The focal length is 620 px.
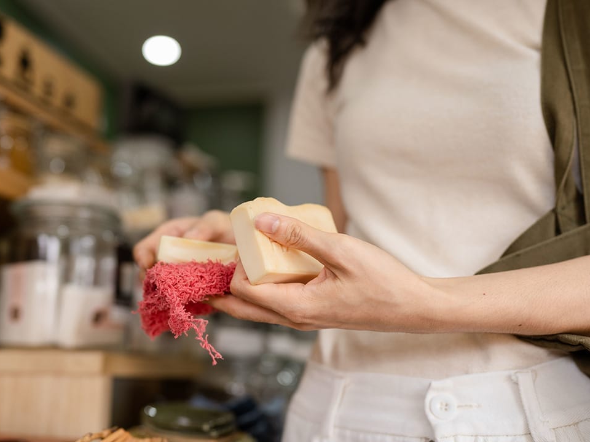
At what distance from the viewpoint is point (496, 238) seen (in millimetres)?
715

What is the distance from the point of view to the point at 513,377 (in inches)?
25.5

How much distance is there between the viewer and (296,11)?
2167mm

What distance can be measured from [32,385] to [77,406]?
9cm

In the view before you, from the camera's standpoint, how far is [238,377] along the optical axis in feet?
5.50

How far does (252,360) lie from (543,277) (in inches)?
51.6

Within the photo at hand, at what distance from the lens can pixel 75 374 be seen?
1.05 metres

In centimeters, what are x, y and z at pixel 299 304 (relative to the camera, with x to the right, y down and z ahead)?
(0, 8, 56)

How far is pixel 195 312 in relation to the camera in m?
0.71

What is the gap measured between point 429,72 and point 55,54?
111cm

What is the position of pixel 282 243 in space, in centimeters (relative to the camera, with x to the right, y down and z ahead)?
(-1, 2, 57)

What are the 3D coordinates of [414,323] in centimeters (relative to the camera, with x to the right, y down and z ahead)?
(11, 9, 58)

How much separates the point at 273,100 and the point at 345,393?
7.22 ft

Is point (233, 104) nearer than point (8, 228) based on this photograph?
No

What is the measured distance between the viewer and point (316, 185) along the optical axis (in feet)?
9.00

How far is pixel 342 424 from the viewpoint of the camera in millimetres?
715

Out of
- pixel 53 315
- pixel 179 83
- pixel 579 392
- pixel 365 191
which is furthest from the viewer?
pixel 179 83

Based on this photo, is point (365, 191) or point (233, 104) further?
point (233, 104)

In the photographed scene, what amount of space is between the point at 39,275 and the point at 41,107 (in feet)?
1.81

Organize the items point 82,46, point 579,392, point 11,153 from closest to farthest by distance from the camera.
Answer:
point 579,392, point 11,153, point 82,46

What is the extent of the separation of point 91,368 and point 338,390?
1.66ft

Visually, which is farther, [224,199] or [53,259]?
[224,199]

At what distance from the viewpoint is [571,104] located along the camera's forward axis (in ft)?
2.22
